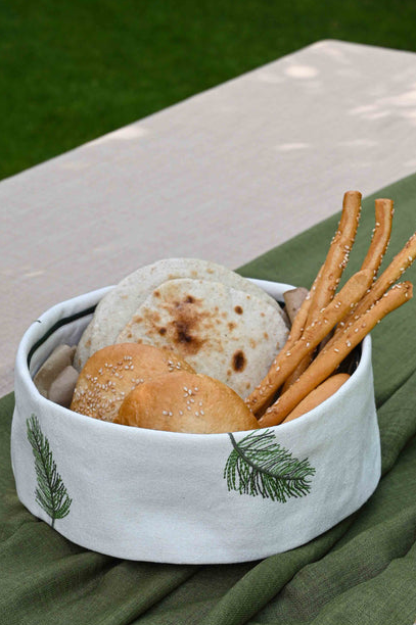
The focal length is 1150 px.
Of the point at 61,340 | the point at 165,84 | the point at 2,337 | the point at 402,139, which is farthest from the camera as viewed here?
the point at 165,84

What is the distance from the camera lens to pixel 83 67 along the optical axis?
3.39 metres

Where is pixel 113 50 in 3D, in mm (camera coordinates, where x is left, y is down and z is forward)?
(285, -790, 3507)

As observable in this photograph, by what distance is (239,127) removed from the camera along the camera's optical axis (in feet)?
5.09

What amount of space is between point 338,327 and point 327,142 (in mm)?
741

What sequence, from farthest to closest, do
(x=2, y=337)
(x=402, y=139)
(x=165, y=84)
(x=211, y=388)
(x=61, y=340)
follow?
(x=165, y=84) → (x=402, y=139) → (x=2, y=337) → (x=61, y=340) → (x=211, y=388)

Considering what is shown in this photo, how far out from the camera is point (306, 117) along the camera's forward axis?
158 centimetres

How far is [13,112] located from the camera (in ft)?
10.1

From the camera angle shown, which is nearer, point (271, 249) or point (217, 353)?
point (217, 353)

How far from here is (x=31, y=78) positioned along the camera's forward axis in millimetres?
3311

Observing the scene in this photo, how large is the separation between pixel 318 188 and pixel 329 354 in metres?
0.64

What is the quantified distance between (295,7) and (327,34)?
0.81ft

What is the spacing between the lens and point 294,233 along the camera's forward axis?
1239 millimetres

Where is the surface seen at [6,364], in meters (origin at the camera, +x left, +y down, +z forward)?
(0.18, 0.05, 1.00)

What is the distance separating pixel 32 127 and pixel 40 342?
229 centimetres

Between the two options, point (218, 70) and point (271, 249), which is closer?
point (271, 249)

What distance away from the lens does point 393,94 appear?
1667 millimetres

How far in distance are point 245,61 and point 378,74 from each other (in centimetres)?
171

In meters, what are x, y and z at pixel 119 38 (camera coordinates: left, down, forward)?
(0.28, -0.85, 3.59)

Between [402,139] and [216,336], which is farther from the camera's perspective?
[402,139]

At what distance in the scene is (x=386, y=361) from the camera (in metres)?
0.98

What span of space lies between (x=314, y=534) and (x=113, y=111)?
8.21 ft

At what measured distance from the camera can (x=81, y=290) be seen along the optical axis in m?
1.12
